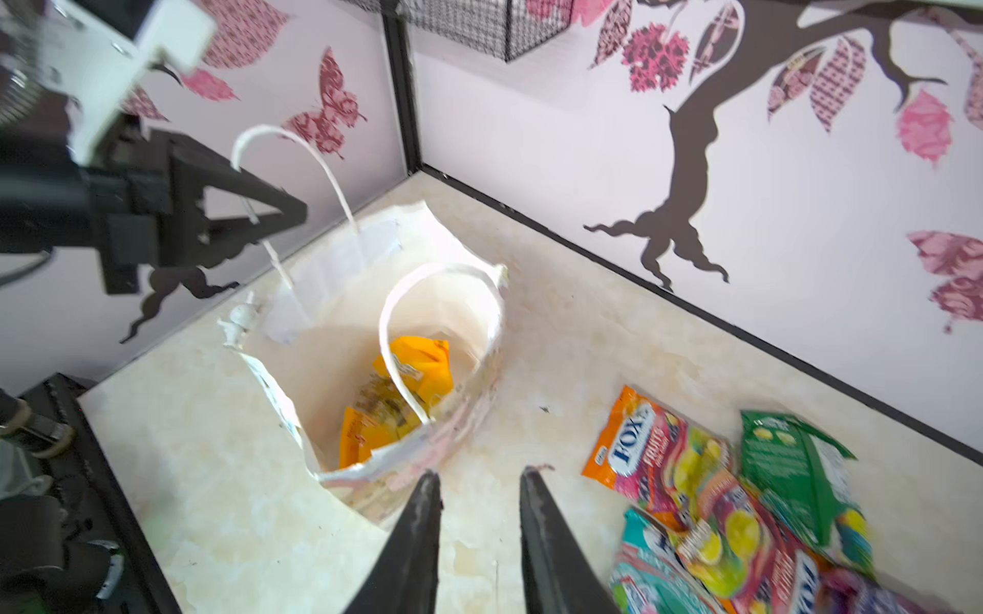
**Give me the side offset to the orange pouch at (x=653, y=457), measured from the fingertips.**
Right 8.3 in.

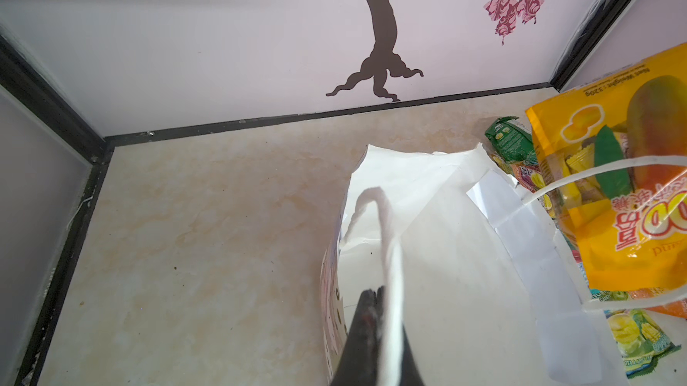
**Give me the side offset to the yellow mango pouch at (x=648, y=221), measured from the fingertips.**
Right 8.0 in.

